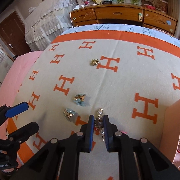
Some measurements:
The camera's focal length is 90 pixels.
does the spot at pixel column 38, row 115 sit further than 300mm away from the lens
no

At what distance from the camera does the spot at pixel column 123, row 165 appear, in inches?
about 1.4in

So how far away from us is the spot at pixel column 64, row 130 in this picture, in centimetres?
about 13.6cm

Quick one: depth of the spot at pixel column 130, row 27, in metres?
about 0.256m

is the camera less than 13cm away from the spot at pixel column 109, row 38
no

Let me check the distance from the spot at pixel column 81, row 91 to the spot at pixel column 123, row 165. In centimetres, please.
about 14.3cm

